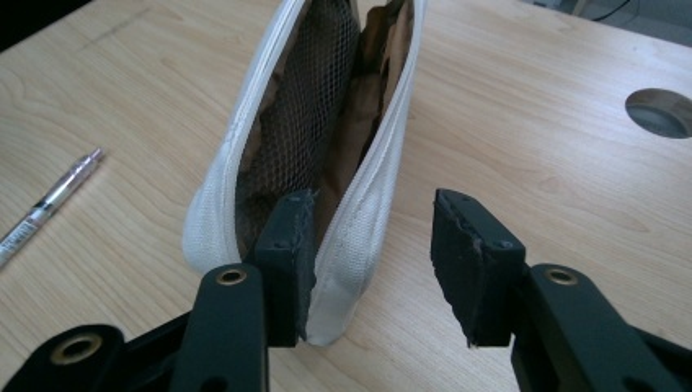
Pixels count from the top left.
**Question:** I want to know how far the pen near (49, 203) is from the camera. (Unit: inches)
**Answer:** Looks like 9.8 inches.

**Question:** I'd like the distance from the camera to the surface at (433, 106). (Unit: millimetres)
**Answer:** Depth: 276 millimetres.

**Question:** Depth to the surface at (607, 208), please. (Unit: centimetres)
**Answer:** Estimated at 21.9 centimetres.

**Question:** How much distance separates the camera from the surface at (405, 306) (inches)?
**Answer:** Looks like 7.8 inches.

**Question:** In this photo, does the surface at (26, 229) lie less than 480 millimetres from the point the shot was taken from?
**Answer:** Yes

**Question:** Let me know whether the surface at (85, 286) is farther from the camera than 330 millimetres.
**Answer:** No

